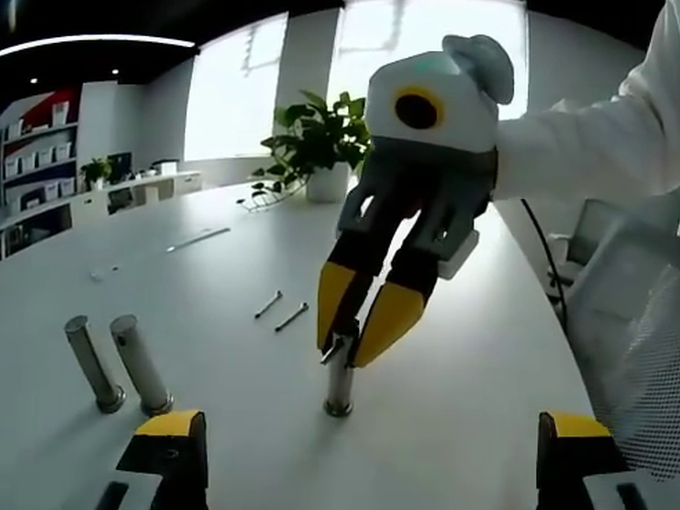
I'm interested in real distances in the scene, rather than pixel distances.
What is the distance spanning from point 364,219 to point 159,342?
202mm

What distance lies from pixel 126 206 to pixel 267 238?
13.126 feet

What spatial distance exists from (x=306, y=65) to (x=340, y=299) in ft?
10.23

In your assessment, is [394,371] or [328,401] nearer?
[328,401]

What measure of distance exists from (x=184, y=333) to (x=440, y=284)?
0.989 feet

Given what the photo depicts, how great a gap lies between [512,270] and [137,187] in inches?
162.86

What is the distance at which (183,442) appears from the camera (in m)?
0.07

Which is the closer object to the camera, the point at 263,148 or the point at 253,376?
the point at 253,376

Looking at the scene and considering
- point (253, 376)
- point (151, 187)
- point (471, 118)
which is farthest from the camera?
point (151, 187)

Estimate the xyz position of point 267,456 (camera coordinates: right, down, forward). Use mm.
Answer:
(-42, 107, 128)

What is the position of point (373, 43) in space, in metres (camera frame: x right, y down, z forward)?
(0.259, -2.026, 2.240)

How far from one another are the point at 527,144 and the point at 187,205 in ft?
2.99

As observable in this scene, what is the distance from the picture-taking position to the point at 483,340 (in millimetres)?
242

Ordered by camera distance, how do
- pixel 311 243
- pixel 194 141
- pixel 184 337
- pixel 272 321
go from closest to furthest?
pixel 184 337, pixel 272 321, pixel 311 243, pixel 194 141

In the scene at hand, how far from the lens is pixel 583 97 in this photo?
151.2 centimetres

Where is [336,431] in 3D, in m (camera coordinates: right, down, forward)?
(-0.004, 0.103, 0.149)

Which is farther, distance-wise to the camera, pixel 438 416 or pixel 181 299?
pixel 181 299

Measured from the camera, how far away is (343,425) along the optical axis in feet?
0.51

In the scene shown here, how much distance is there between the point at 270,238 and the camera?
0.51 metres

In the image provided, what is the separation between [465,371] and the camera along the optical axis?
7.97 inches

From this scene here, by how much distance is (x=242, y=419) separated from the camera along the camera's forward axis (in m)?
0.15

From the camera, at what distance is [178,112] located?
366.6 cm

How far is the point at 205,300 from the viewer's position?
0.29 metres
